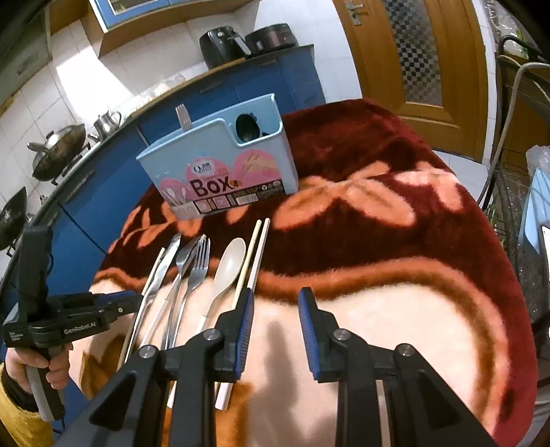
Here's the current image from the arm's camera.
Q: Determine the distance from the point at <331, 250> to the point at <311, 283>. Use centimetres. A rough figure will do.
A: Around 3 centimetres.
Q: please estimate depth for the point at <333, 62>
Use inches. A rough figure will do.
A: 45 inches from the camera.
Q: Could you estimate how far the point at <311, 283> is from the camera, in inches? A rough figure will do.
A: Estimated at 6 inches.
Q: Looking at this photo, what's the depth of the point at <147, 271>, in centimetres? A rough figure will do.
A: Maybe 25 centimetres.
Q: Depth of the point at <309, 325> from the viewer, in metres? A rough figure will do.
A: Around 0.09 metres.
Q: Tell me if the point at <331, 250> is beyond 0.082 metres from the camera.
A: Yes
